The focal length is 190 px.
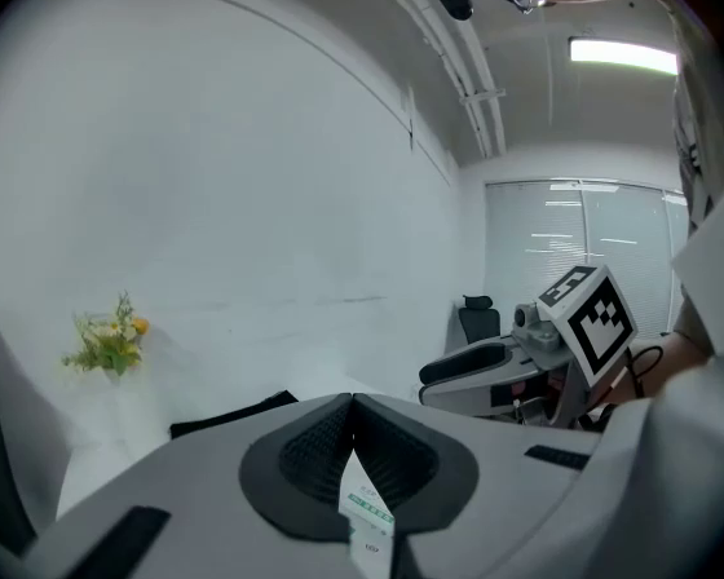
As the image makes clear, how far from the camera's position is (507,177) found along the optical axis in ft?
5.590

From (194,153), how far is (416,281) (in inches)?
45.61

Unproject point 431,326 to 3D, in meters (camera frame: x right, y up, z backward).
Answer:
(0.525, -0.277, -1.421)

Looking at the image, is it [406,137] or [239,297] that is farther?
[406,137]

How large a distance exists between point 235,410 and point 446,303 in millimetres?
1697

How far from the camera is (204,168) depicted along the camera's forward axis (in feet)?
1.092

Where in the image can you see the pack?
[367,511]

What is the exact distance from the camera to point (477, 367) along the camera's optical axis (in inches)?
7.46

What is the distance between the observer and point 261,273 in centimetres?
47.4

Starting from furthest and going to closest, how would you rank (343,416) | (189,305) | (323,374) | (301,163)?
1. (323,374)
2. (301,163)
3. (189,305)
4. (343,416)

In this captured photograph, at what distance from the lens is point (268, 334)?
1.619 feet

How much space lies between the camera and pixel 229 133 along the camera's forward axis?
357 millimetres

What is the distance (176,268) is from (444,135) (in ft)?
7.822

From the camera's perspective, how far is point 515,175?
1.652 meters

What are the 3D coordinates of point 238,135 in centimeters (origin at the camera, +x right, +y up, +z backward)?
(-31.2, 40.4, -37.6)

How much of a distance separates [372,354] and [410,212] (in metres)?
0.812

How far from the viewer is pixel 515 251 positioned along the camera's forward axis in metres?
1.688

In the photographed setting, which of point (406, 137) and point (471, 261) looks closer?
point (406, 137)
